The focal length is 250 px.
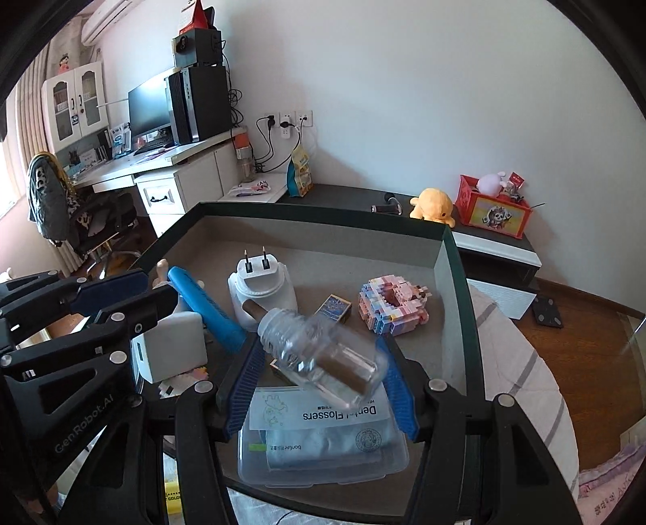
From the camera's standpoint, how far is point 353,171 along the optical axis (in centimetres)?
113.8

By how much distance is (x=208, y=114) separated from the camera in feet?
2.860

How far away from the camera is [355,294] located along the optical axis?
225mm

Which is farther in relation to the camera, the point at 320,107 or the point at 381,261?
the point at 320,107

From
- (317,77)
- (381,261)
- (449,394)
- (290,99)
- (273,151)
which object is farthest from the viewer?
(273,151)

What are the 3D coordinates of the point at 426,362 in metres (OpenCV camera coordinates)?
(0.081, 0.064, 0.168)

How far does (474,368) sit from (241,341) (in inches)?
5.82

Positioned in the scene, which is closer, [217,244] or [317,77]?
[217,244]

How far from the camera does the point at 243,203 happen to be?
257mm

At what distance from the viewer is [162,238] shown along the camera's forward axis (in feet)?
0.721

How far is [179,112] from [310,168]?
712 mm

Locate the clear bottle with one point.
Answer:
(324, 358)

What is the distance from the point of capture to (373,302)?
18.7 centimetres

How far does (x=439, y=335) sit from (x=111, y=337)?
0.707 feet

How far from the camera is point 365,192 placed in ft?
3.704

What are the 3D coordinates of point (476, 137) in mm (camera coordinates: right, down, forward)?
(718, -633, 827)

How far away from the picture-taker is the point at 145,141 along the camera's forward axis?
1.259 metres

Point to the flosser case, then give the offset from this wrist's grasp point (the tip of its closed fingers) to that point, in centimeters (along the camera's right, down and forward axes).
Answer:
(324, 439), offset (0.2, 4.6, -2.3)

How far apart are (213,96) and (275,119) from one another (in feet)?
1.109
